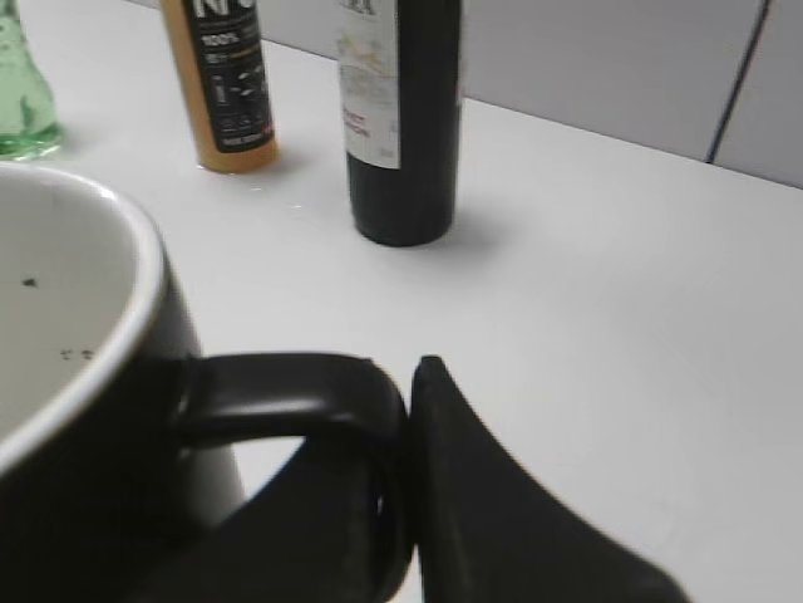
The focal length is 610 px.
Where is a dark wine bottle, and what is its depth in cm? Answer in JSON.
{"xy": [397, 44], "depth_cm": 26.1}
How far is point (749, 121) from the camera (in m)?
0.381
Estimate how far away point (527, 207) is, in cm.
36.0
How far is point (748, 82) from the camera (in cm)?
37.0
